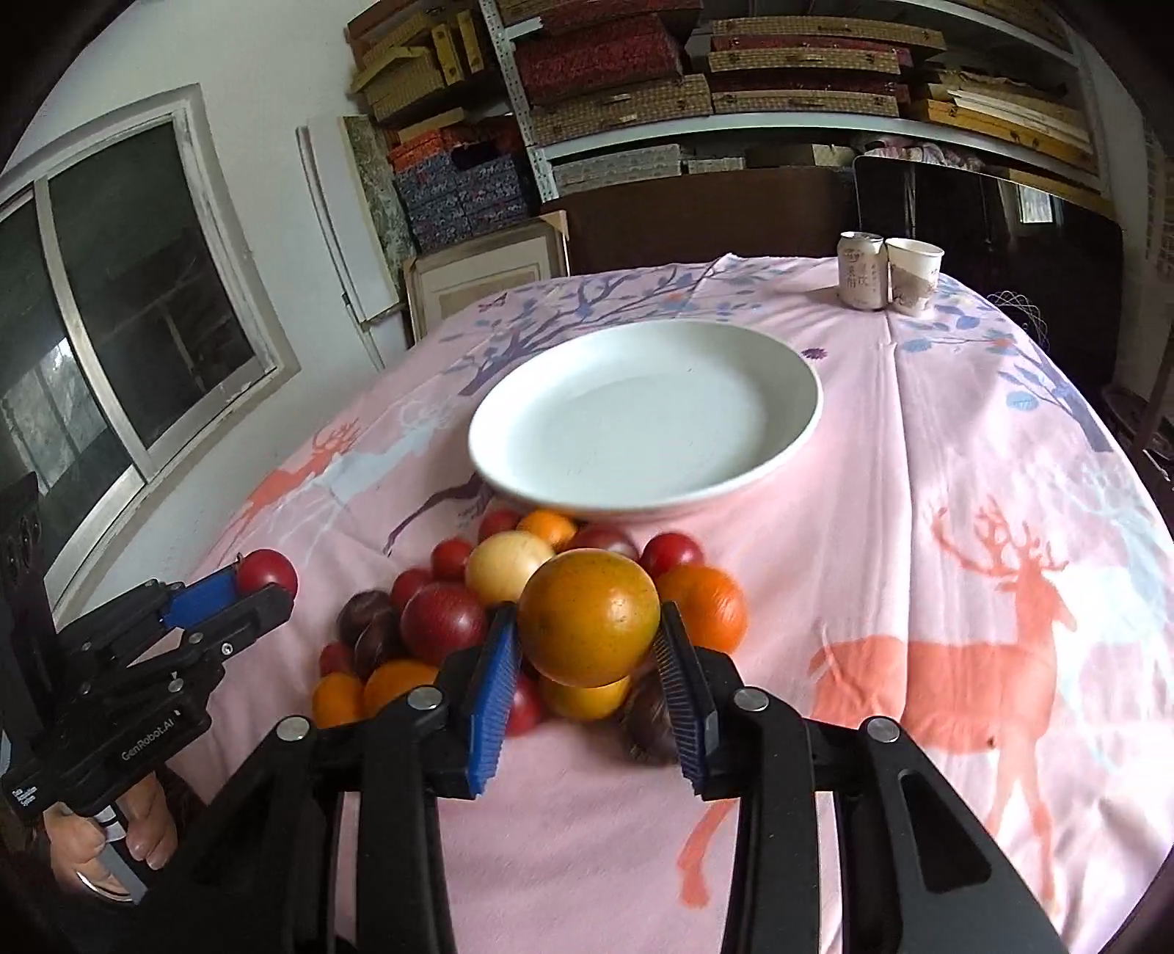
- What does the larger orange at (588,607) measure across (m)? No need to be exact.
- 0.03 m
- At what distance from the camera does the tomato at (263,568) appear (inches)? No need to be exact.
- 6 in
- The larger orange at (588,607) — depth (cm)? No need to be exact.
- 10 cm
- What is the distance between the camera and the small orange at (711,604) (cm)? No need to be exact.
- 17 cm
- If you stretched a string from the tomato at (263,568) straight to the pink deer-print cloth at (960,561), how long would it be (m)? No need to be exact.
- 0.34 m
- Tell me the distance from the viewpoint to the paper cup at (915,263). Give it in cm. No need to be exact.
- 35 cm
